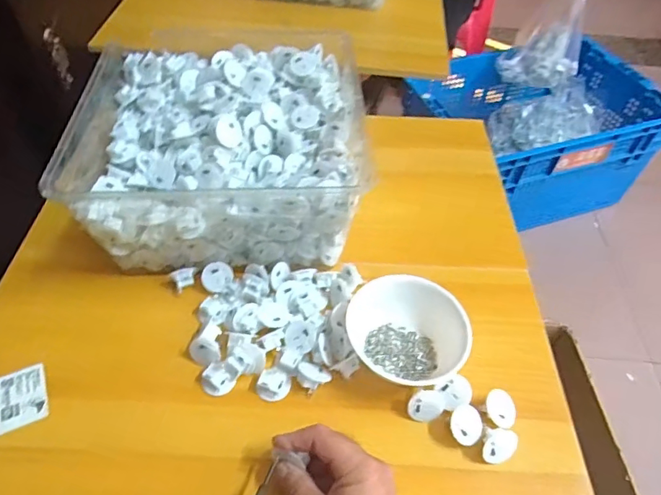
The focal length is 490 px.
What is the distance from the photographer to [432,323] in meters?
0.502

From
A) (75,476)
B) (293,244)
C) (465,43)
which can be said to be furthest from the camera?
(465,43)

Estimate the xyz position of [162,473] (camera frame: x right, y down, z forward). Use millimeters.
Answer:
(-148, 200, 427)

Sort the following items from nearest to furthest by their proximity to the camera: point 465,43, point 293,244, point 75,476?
point 75,476
point 293,244
point 465,43

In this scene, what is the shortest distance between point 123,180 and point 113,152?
32 millimetres

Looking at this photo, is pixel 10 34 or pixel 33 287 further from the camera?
pixel 10 34

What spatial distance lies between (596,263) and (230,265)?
1082 millimetres

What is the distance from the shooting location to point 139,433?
44.5cm

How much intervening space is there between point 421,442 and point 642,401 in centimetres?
77.3

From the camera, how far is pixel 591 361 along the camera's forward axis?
1044mm

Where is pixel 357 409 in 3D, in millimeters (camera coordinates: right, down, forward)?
(25, 154, 464)

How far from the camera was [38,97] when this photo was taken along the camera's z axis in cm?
67.2

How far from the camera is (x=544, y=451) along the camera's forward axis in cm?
45.7

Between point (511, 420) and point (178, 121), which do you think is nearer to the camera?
point (511, 420)

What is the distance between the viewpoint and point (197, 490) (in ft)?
1.371

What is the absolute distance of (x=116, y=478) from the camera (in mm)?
424

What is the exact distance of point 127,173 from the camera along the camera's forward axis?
0.546m

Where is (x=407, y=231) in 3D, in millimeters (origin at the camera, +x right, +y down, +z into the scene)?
(94, -20, 598)

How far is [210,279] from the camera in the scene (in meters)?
0.525

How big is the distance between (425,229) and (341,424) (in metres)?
0.255

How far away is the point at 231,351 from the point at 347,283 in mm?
141

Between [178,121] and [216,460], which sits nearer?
[216,460]

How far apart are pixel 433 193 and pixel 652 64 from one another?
62.99 inches
